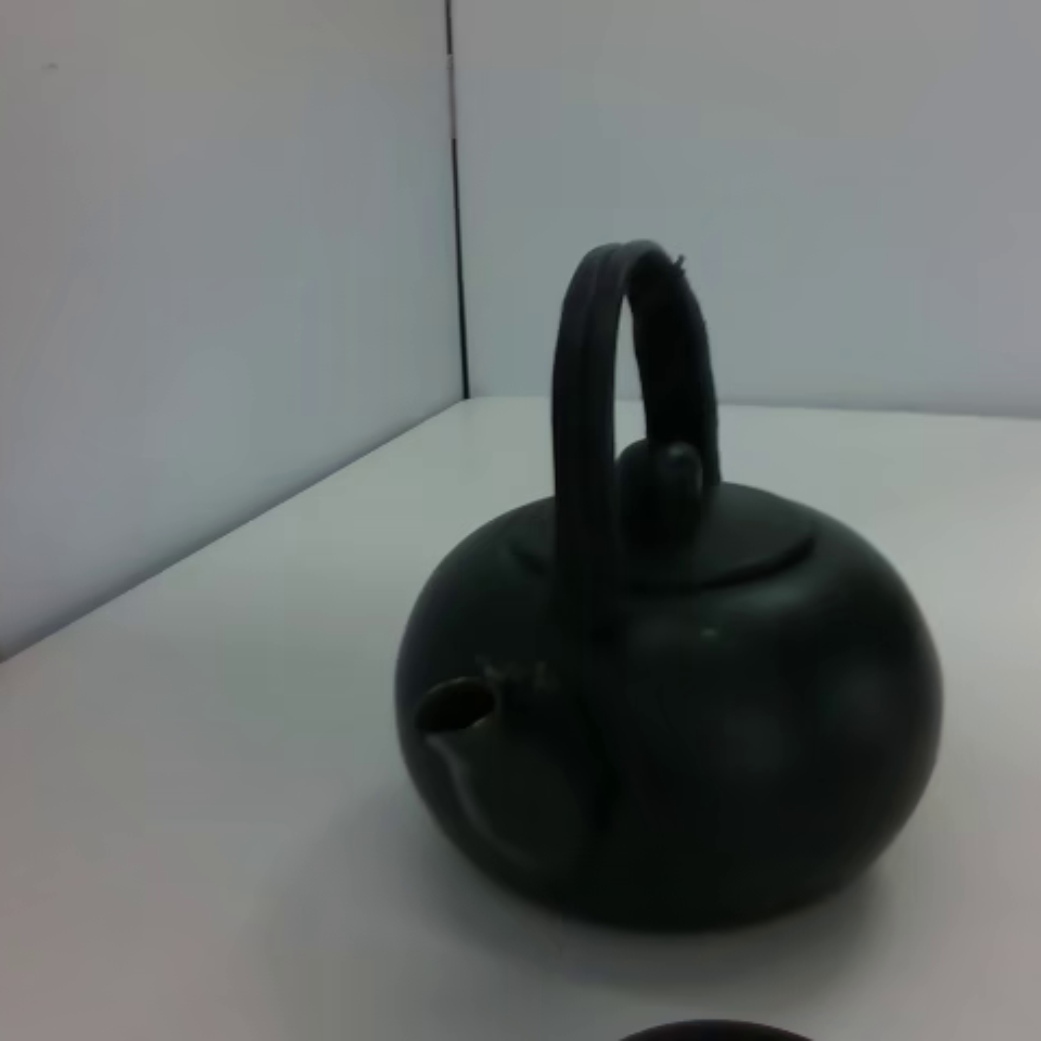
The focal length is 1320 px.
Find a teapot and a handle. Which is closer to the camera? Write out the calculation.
Teapot: pixel (671, 688), depth ≈ 28.0 cm
Handle: pixel (636, 272), depth ≈ 31.9 cm
Comparison: 28.0 < 31.9
Closer: teapot
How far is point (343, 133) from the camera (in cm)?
69.2
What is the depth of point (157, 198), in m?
0.566
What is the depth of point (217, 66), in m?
0.594
